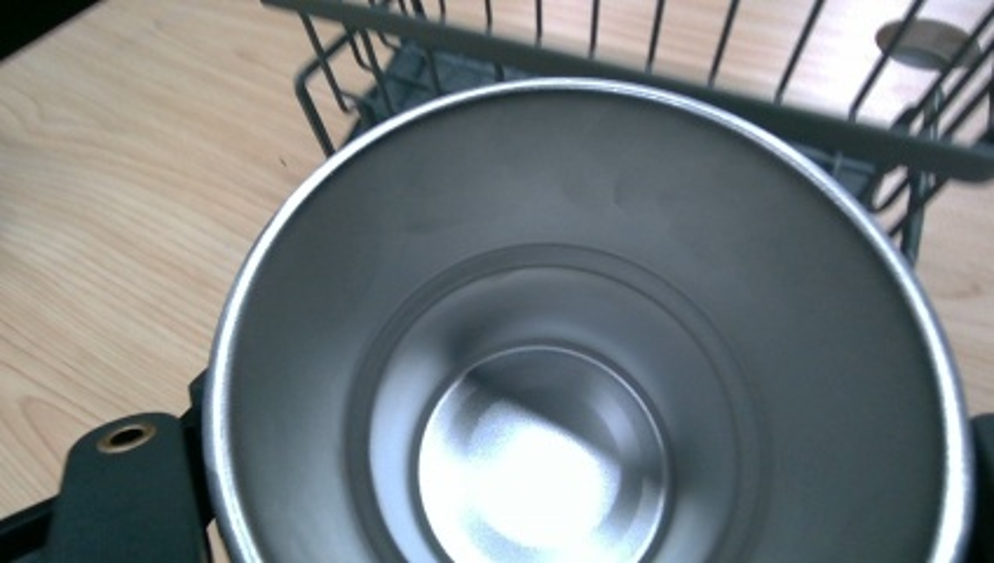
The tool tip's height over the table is 0.09 meters.
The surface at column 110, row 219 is 0.00 meters above the table.
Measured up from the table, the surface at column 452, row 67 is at 0.03 meters.
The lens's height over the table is 0.19 meters.
